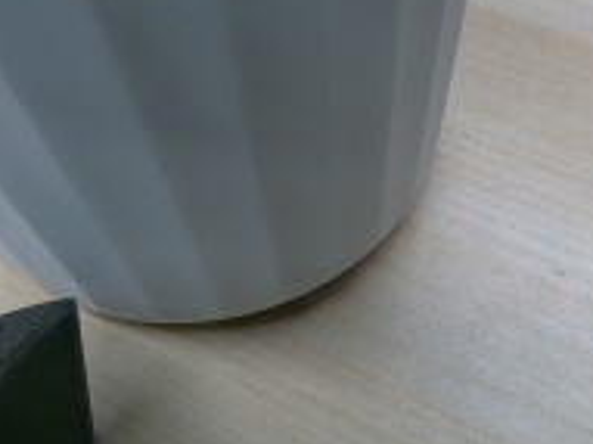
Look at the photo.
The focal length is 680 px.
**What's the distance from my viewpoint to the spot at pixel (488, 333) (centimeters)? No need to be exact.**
around 10 centimeters

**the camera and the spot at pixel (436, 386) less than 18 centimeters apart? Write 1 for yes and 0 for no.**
1

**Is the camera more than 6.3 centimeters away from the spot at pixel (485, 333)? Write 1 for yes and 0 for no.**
1

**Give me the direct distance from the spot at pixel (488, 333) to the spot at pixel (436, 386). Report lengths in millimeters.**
around 12 millimeters

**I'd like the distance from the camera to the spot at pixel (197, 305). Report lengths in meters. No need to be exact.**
around 0.09 meters

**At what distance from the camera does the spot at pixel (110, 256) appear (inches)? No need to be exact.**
around 3 inches

